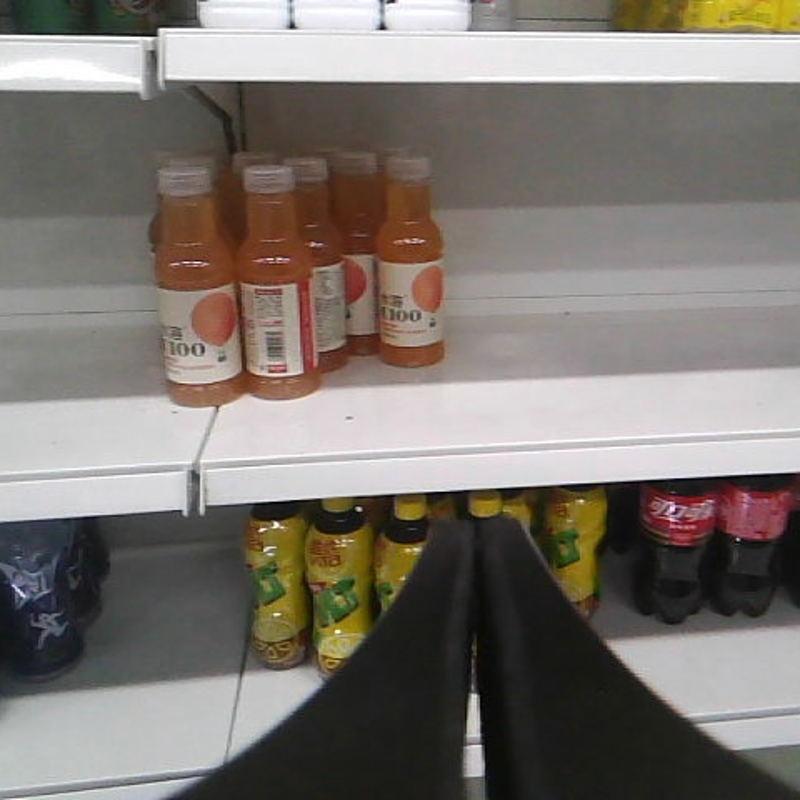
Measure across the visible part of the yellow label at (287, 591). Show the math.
True size ≈ 4.9 cm
Opposite edges: (254, 593), (306, 590)
Apparent size = sqrt((306 - 254)^2 + (593 - 590)^2) = 52 px
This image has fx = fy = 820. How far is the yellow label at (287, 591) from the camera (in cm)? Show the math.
Depth = focal length * true size / apparent size = 820 * 4.9 / 52 = 77.3 cm
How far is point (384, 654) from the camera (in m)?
0.081
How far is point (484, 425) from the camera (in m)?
0.684
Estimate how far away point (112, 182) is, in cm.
85.9
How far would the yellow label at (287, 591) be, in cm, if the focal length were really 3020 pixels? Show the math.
Depth = focal length * true size / apparent size = 3020 * 4.9 / 52 = 284.6 cm
